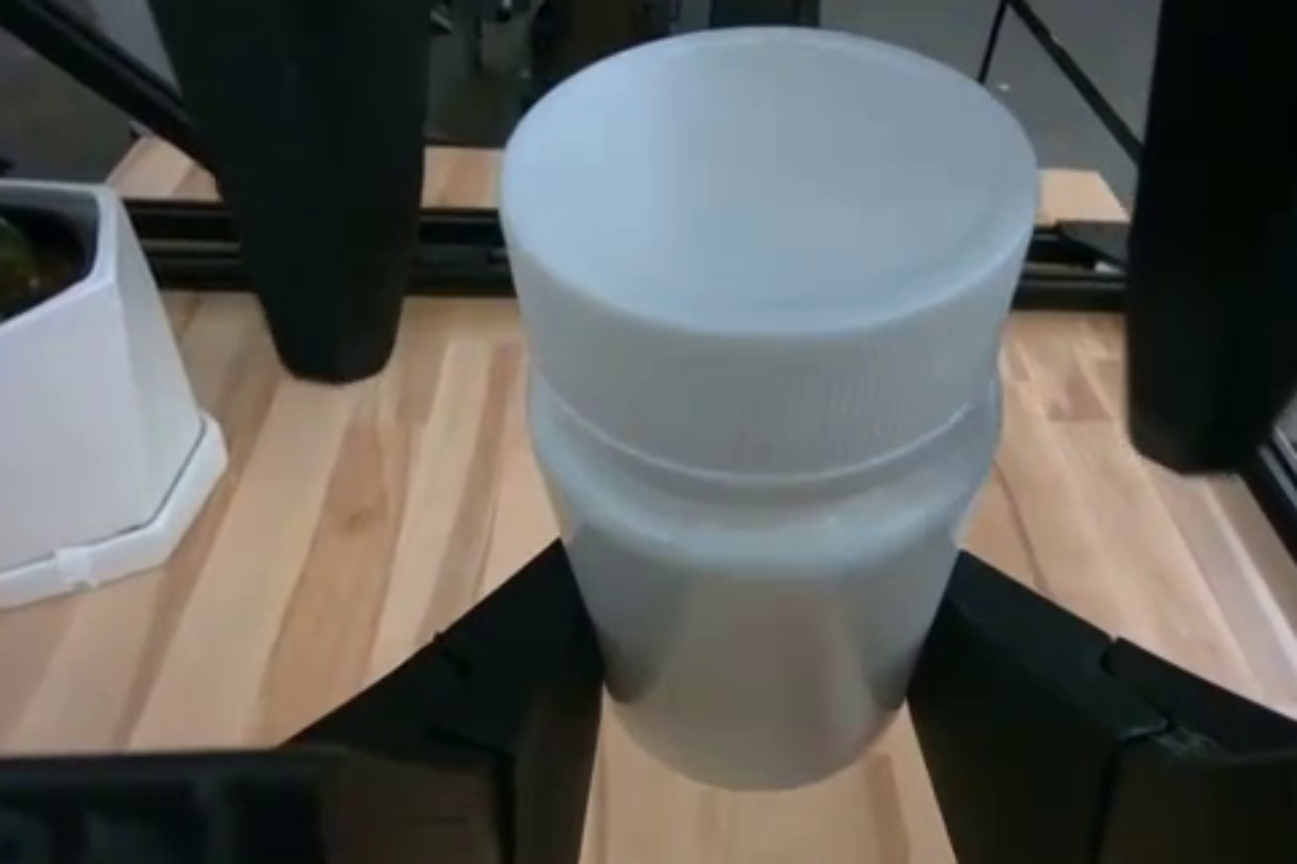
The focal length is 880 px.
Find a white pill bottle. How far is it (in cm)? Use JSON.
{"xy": [770, 192], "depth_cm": 5.5}
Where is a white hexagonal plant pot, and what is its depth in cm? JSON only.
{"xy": [33, 442], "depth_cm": 33.5}
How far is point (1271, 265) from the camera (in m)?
0.054
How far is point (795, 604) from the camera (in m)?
0.065
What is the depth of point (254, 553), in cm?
41.4
